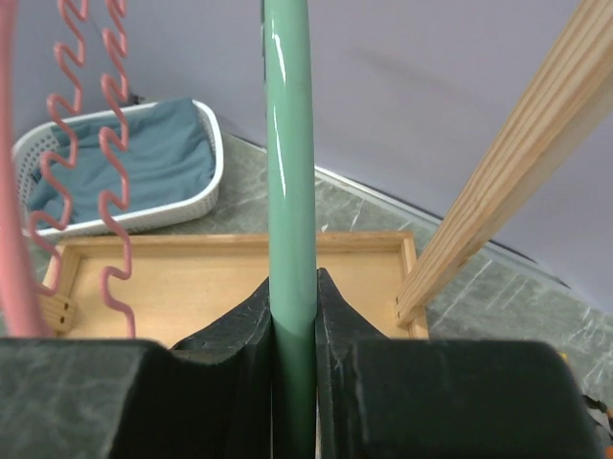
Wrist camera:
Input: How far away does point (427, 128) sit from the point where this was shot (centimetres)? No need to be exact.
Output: 54 centimetres
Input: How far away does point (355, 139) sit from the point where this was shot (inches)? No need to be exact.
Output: 25 inches
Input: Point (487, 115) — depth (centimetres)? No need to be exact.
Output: 47 centimetres
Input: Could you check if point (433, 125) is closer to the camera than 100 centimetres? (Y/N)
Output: Y
